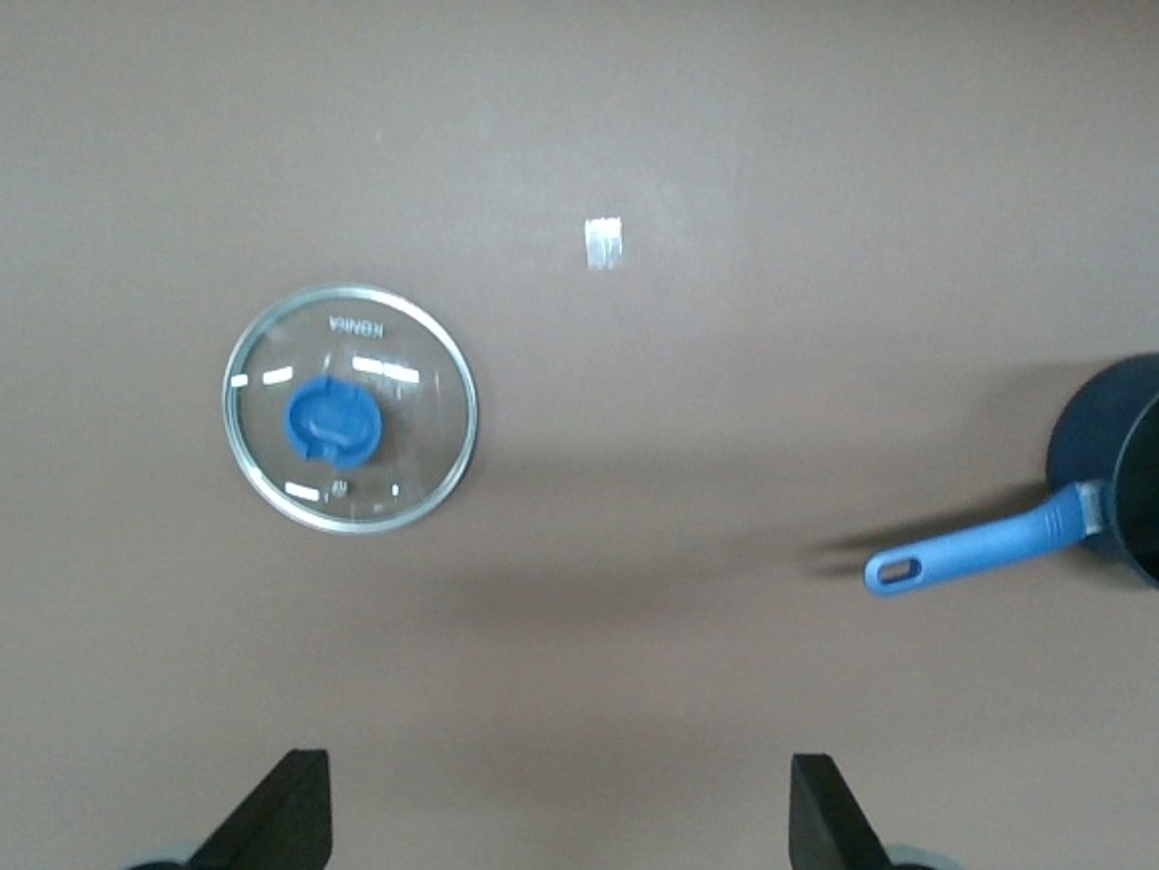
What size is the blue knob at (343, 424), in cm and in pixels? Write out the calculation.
True size ~ 6.4 cm
Endpoints: (285, 408), (380, 435)
Size in pixels = sqrt((380 - 285)**2 + (435 - 408)**2) = 99 px
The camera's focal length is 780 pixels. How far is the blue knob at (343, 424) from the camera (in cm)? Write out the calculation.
Distance from the camera = focal length * true size / size in pixels = 780 * 6.4 / 99 = 50.4 cm
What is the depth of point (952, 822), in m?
0.639
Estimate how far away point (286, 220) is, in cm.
51.7
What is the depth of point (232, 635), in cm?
57.5
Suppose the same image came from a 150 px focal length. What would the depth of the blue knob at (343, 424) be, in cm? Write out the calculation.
Distance from the camera = focal length * true size / size in pixels = 150 * 6.4 / 99 = 9.7 cm
